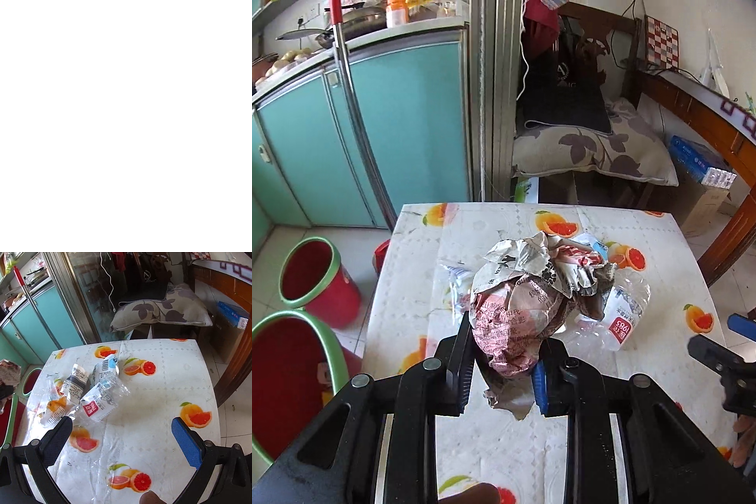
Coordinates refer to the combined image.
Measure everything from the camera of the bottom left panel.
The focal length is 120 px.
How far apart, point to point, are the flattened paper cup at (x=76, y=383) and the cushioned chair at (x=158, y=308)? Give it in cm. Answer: 47.8
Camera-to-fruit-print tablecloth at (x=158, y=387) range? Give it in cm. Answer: 25.4
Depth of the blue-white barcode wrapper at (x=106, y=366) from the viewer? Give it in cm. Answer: 28.0
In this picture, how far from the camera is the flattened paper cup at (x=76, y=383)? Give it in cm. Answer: 25.3
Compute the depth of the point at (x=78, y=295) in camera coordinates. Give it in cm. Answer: 29.3
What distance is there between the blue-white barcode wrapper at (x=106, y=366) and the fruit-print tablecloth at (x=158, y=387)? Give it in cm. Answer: 13.0
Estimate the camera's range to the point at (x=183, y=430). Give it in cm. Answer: 8.3
